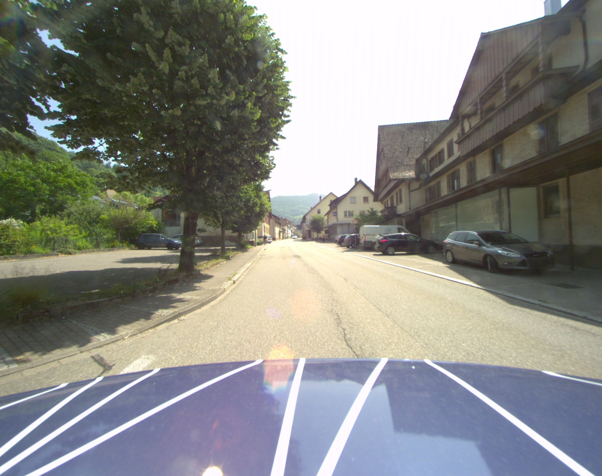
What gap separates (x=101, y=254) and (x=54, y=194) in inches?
960

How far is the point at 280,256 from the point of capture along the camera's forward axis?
18872 mm

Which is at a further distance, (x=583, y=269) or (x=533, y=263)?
(x=583, y=269)

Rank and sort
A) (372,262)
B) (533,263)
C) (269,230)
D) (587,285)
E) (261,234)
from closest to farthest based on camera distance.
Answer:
1. (587,285)
2. (533,263)
3. (372,262)
4. (261,234)
5. (269,230)

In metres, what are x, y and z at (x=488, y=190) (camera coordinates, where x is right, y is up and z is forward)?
(8.59, 2.17, 11.03)

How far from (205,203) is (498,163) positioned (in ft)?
48.4

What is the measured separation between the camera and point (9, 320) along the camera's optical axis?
393 cm

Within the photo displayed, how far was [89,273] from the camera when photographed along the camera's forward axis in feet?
31.1

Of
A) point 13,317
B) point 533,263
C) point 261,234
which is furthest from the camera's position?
point 261,234

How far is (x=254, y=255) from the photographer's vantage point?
19942 mm

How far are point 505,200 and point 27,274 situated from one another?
19649 mm

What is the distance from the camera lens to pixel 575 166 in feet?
24.0

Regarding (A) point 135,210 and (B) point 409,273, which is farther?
(A) point 135,210

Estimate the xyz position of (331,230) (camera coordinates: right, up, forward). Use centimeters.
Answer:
(731, 171, 5686)

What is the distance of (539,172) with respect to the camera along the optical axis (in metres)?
8.09

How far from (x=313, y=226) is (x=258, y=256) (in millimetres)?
43621

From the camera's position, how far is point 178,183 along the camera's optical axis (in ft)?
24.4

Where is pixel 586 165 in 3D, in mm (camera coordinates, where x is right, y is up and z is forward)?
(8495, 2161, 7129)

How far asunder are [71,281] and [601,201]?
1749 centimetres

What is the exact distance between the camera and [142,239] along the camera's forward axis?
22.0 meters

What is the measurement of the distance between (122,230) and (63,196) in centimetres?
1845

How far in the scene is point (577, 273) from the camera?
7985 millimetres

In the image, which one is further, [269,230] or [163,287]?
[269,230]
